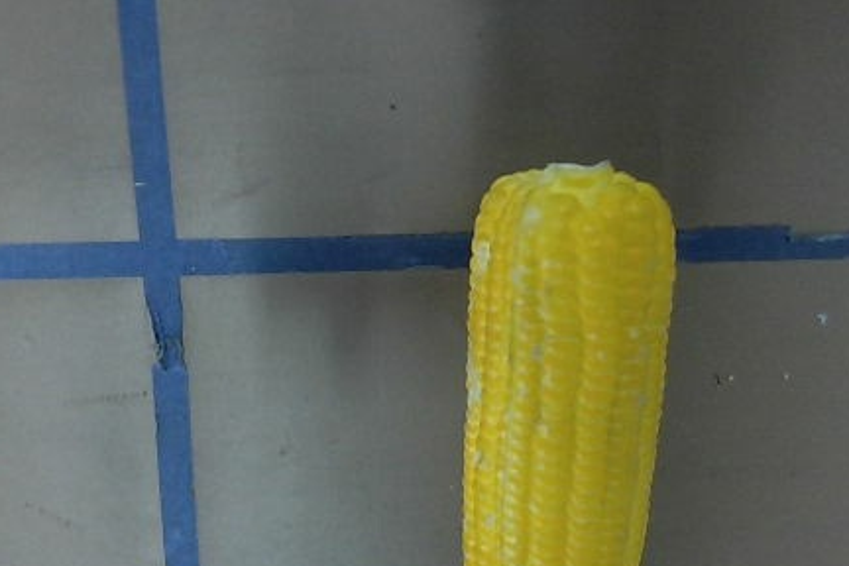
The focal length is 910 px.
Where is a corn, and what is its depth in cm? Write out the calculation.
Position in the image: (572, 252)
Opposite edges: (464, 469), (651, 478)
Span in the image = sqrt((651 - 464)^2 + (478 - 469)^2) = 187 px
True span ≈ 4.0 cm
Distance = focal length * true span / span in the image = 910 * 4.0 / 187 = 19.5 cm
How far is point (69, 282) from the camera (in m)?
0.23
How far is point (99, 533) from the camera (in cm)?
24.9
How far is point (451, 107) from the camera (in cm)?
22.5
